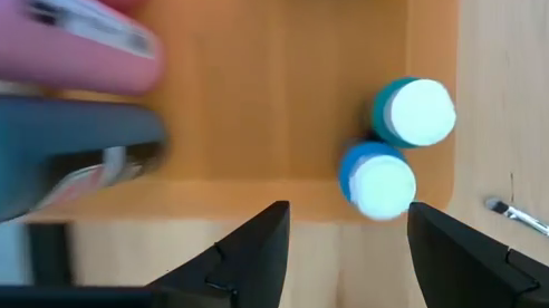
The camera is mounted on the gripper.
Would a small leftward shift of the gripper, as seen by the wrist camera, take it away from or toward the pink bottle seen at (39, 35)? toward
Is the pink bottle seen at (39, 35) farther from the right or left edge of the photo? right
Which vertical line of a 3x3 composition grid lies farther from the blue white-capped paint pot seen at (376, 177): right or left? left
